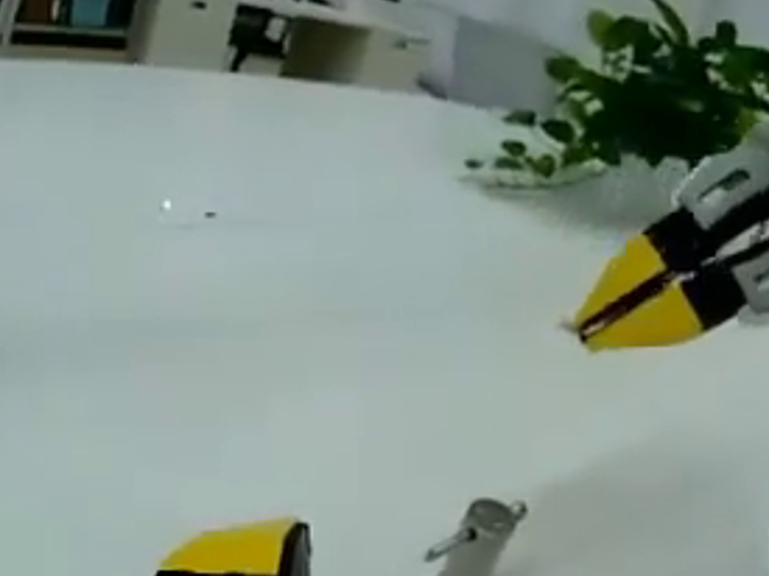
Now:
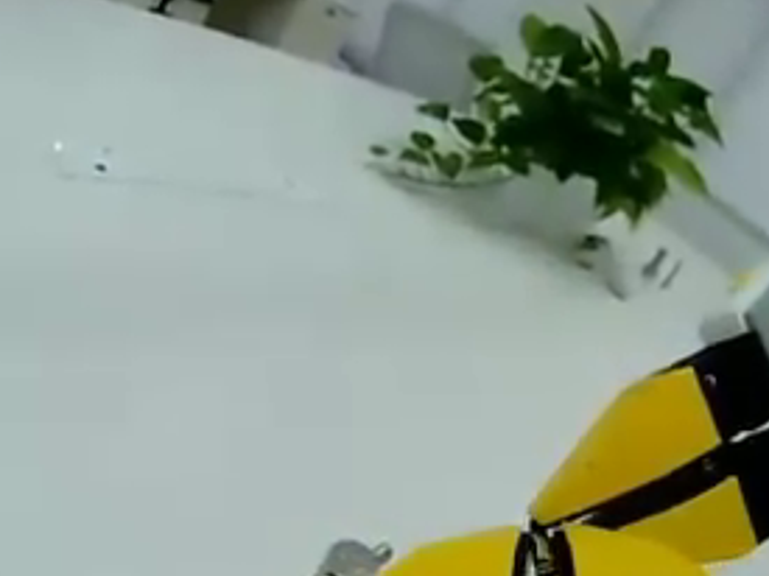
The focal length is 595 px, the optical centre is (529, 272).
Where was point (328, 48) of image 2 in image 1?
[405, 78]
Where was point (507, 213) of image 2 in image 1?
[607, 204]
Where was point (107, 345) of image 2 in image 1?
[242, 364]
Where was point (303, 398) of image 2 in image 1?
[432, 391]
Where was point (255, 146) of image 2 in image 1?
[354, 177]
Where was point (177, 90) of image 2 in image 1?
[269, 137]
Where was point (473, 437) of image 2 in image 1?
[599, 410]
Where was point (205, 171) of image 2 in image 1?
[310, 205]
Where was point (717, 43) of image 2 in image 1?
out of view
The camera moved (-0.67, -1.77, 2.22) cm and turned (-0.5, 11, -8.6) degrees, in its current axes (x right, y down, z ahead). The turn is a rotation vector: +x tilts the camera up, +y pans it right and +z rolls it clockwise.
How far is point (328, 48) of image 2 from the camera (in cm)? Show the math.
Match in image 1: (405, 78)
Lens distortion: too large to triangulate
Depth by eye ≈ 306.8 cm
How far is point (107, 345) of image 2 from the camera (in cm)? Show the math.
Match in image 1: (242, 364)
Lens distortion: too large to triangulate
Depth by eye ≈ 26.0 cm
